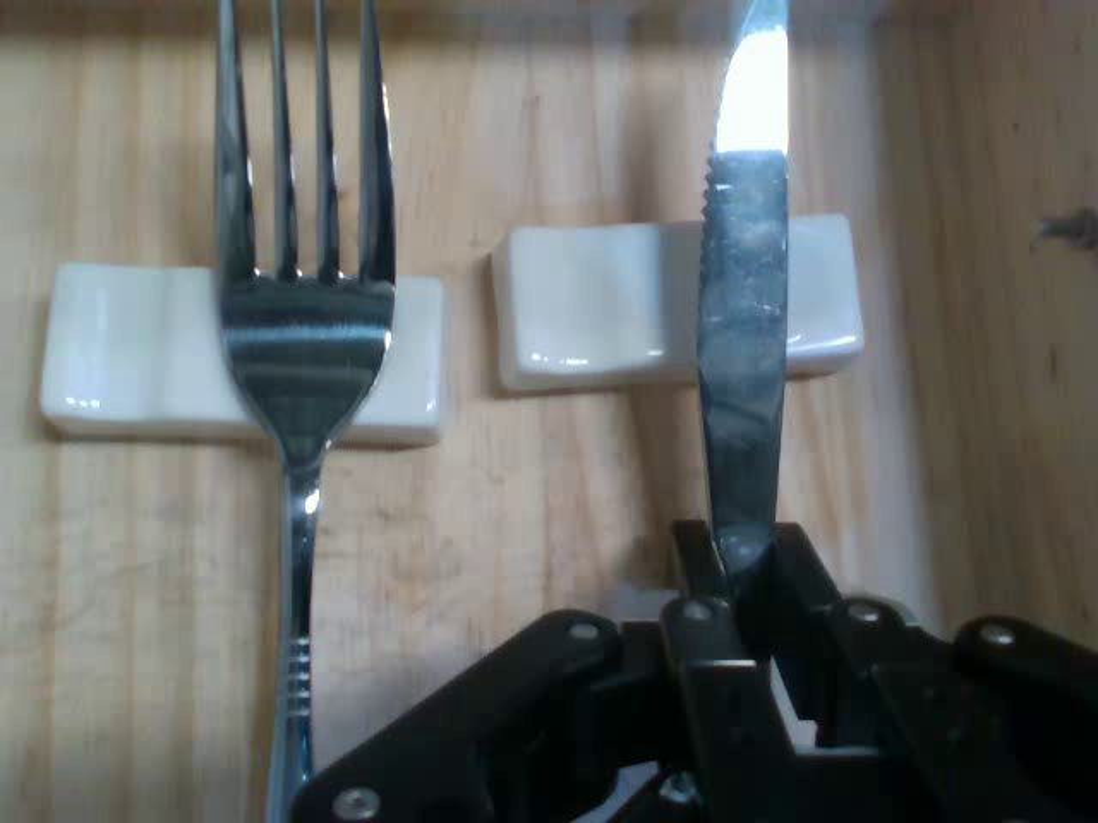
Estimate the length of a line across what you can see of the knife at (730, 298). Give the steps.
True size ≈ 1.5 cm
Edge pixels: (700, 298), (786, 300)
Apparent size = √((786 − 700)² + (300 − 298)²) = 86 px
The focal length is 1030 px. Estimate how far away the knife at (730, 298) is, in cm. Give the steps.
Depth = focal length × true size / apparent size = 1030 × 1.5 / 86 = 18.0 cm
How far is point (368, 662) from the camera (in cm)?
21.5
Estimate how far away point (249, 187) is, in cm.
21.1
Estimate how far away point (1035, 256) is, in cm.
21.8
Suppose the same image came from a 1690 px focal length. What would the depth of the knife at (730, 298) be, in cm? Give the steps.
Depth = focal length × true size / apparent size = 1690 × 1.5 / 86 = 29.5 cm
